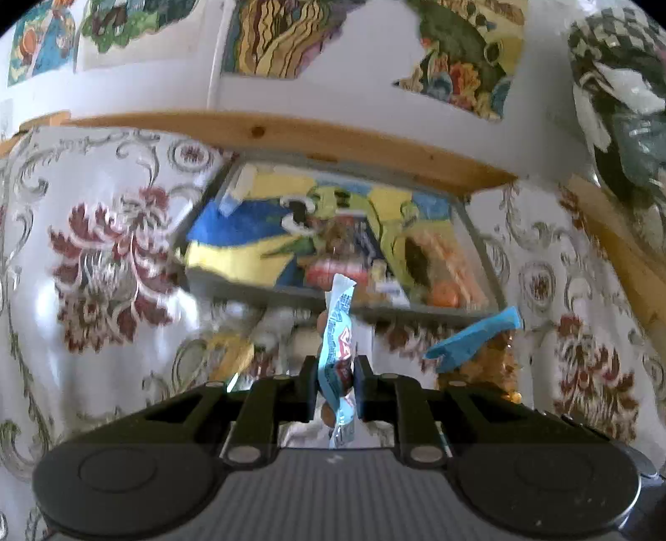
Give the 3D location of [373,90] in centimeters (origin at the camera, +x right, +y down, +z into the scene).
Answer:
(6.9, -31.6, 47.2)

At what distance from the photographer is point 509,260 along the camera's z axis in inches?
15.56

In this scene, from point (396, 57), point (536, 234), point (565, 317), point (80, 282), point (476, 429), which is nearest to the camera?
point (476, 429)

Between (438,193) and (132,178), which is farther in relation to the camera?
(438,193)

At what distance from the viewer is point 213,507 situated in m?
0.039

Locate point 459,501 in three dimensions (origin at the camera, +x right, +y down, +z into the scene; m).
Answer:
(0.022, 0.041, 0.040)

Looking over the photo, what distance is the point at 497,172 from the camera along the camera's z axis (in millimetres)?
506

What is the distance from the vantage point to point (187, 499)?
0.040m

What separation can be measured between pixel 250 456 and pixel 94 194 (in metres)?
0.340

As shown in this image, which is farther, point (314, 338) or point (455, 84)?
point (455, 84)

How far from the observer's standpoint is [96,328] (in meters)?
0.222

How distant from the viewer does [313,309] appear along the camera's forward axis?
0.299 m

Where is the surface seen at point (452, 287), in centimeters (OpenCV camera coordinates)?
(13.3, 1.8, 32.9)

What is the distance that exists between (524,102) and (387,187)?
1.260ft

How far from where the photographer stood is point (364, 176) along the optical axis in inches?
18.99

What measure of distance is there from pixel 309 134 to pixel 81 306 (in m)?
0.385

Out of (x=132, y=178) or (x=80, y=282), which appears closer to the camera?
(x=80, y=282)

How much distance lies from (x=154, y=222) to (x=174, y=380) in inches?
6.45

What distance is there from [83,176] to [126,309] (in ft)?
0.546

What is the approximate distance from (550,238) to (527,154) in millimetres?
308

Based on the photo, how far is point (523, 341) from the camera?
33.0cm

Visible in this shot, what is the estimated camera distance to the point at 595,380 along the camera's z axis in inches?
9.64

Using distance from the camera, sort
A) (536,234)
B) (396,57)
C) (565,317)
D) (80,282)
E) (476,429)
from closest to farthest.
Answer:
(476,429)
(80,282)
(565,317)
(536,234)
(396,57)
